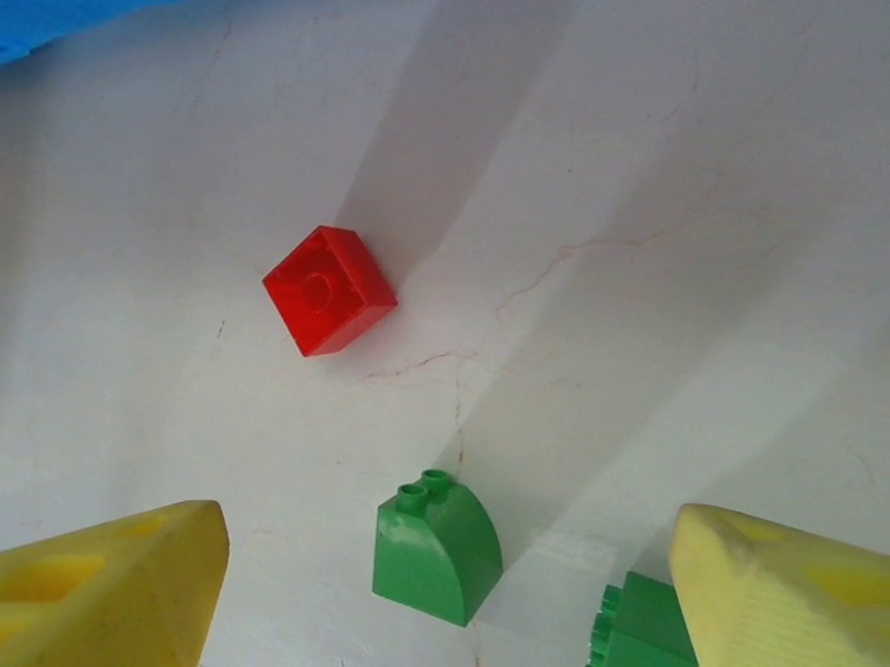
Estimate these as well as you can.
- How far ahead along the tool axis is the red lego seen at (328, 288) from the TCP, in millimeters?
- 94 millimeters from the fingertips.
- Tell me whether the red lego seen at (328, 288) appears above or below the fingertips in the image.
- The red lego seen at (328, 288) appears above the fingertips in the image.
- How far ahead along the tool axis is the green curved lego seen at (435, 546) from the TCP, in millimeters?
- 44 millimeters from the fingertips.
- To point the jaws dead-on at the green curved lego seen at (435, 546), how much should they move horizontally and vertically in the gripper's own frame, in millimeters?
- Move 4 millimeters left and 53 millimeters down.
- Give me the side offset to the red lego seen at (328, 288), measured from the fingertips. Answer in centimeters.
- I'd say 3.9 centimeters left.
